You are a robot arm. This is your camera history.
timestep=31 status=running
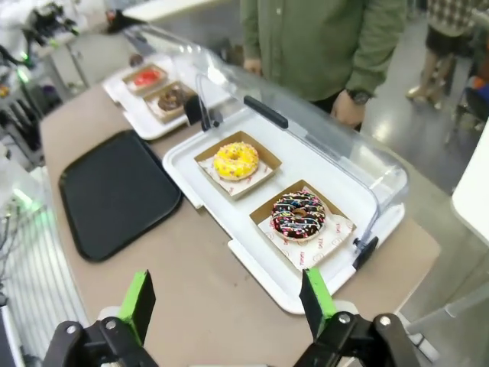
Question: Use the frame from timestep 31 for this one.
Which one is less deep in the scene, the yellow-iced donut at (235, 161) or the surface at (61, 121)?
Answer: the yellow-iced donut at (235, 161)

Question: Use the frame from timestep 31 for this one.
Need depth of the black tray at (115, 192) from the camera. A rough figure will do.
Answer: 24 in

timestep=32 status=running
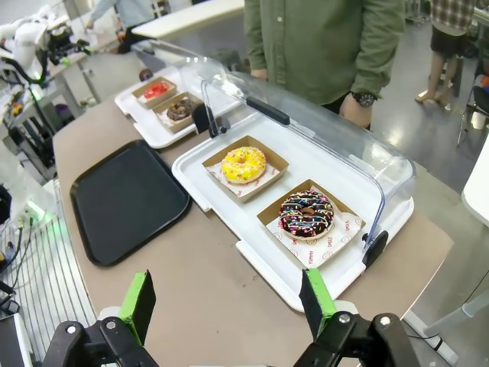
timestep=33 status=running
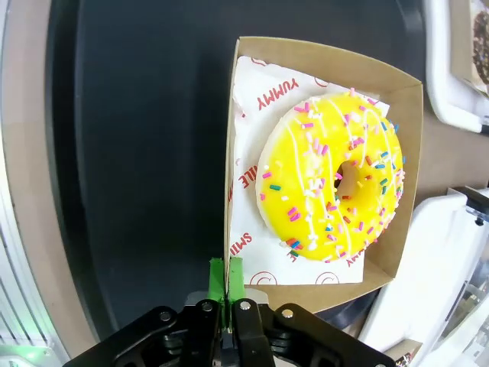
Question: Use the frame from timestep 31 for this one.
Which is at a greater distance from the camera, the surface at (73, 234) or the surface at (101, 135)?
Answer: the surface at (101, 135)

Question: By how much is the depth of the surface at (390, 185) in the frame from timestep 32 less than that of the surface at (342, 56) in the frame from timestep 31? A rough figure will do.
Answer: 12 in

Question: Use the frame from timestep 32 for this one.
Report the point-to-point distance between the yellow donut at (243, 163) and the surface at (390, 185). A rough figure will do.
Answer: 12 in

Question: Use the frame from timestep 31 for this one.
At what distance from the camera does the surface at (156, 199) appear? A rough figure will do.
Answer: 23 in

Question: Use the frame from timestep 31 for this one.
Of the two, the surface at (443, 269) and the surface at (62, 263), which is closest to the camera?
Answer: the surface at (62, 263)

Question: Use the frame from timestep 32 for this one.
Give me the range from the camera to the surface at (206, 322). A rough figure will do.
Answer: 17 in

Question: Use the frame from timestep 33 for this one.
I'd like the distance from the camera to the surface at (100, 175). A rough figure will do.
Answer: 6 in

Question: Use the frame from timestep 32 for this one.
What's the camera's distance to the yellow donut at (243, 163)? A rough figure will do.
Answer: 22 in

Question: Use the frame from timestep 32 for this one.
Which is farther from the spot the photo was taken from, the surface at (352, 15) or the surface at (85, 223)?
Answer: the surface at (85, 223)

